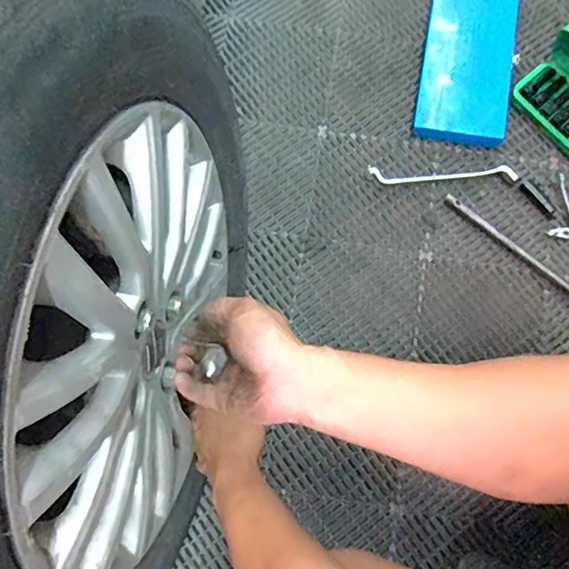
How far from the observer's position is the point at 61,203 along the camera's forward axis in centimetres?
29.9

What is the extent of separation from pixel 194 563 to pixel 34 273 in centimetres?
61.0

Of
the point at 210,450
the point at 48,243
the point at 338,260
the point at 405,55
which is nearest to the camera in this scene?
the point at 48,243

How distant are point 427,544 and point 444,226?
1.677ft

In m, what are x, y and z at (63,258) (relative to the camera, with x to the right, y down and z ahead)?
(-0.124, -0.013, 0.306)

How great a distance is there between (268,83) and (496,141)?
0.414 m

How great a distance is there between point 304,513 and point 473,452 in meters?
0.446

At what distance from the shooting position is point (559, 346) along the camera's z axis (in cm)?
80.0

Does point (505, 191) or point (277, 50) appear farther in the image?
point (277, 50)

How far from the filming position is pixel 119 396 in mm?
398

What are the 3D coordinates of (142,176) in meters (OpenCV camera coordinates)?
(-0.105, -0.079, 0.407)

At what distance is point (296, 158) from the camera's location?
92.6 centimetres

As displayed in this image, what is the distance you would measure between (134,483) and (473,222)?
0.669 metres

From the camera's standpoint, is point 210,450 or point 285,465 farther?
point 285,465

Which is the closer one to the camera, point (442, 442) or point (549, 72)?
point (442, 442)

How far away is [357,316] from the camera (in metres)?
0.822

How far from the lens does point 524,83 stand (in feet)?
2.927

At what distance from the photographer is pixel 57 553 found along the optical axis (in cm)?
34.5

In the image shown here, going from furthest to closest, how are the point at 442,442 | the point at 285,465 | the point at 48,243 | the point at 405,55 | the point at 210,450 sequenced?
the point at 405,55 → the point at 285,465 → the point at 210,450 → the point at 442,442 → the point at 48,243

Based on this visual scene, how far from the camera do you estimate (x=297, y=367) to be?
38.7 cm

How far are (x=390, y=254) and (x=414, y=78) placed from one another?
334mm

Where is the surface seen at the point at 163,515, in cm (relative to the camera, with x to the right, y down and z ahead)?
(-13.1, 25.1, 54.5)

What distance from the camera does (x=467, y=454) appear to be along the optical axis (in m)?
0.354
